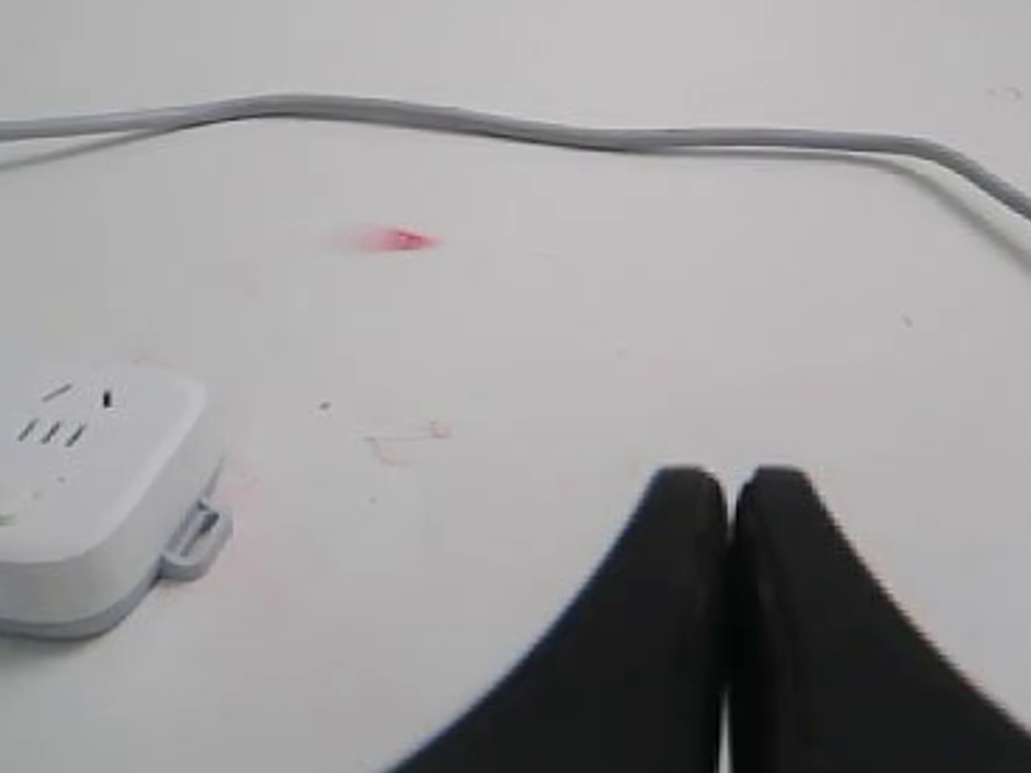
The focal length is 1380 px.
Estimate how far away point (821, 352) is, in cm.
43.4
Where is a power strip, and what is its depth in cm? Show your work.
Location: (4, 493)
Edge pixels: (1, 631), (30, 360)
Size in the image = sqrt((30 - 1)**2 + (631 - 360)**2) = 273 px
Real size ~ 7.1 cm
Depth = focal length * real size / size in the image = 1380 * 7.1 / 273 = 35.9 cm
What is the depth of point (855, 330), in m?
0.444
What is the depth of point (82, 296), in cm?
44.9
